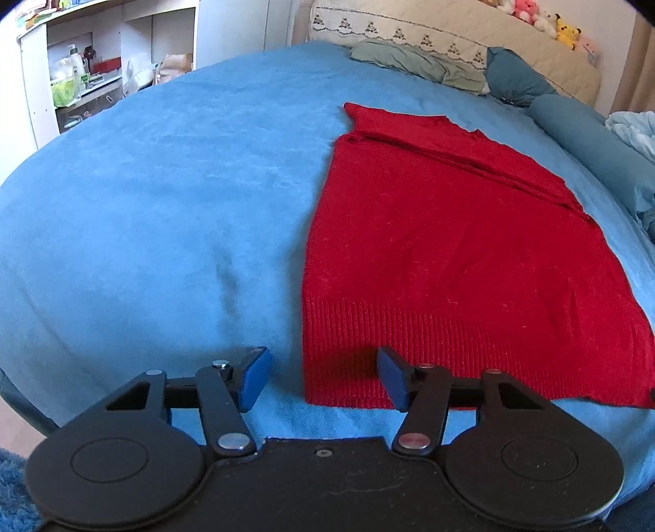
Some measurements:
Q1. Does this frame include the red sweater?
A1. yep

Q2. Give the depth of the blue bed @ 143,196 relative to the camera. I need it in metres. If it isn't there, say absent.
A2. approx. 0.216 m

Q3. Using depth, how far is the spot at pixel 434,286 from the spot at pixel 209,175? I need it in metres.
A3. approx. 0.213 m

